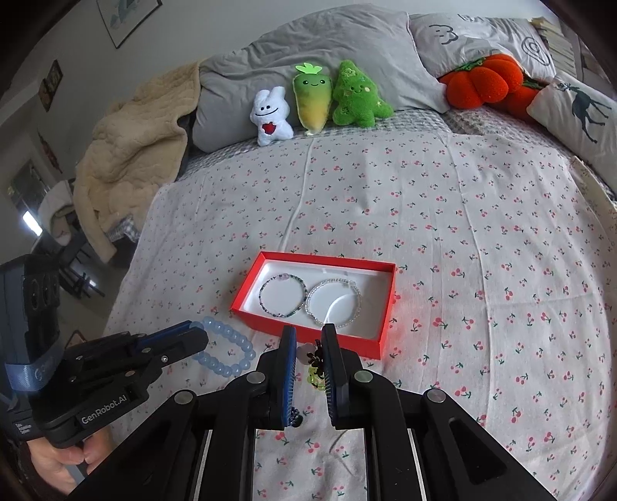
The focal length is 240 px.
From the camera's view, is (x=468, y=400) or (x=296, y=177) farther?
(x=296, y=177)

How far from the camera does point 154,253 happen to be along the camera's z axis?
0.546m

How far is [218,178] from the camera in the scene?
1.763 ft

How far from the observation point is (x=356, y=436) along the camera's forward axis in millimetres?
194

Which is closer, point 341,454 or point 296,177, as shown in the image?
point 341,454

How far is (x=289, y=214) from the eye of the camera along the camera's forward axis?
0.418 meters

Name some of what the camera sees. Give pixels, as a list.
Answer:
- black cord (314, 360)

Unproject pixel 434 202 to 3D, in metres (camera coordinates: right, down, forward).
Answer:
(0.205, -0.115, 0.342)

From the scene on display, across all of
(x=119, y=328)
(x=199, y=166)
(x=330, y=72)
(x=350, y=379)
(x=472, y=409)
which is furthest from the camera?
(x=199, y=166)

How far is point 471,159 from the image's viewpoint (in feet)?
1.135

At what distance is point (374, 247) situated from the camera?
0.320 meters

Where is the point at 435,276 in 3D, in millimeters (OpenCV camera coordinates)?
(160, 7, 274)

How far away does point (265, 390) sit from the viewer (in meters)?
0.072

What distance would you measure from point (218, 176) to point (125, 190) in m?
0.651

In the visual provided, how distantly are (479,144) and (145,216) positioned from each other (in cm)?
99.2

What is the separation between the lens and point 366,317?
0.784 ft

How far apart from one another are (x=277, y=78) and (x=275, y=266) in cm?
63.9

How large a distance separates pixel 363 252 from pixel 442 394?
0.273 meters
